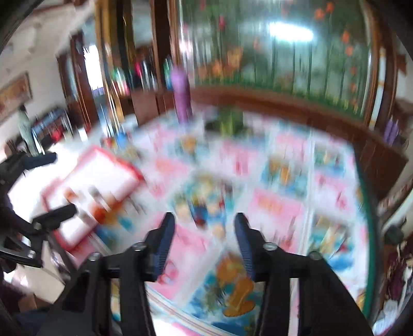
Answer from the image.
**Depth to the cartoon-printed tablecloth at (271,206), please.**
~0.298 meters

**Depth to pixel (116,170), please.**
~0.396 meters

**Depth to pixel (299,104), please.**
~0.975 meters

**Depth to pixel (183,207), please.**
~0.311 meters

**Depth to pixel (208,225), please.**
~0.279 meters

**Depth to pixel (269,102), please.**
~1.097 meters

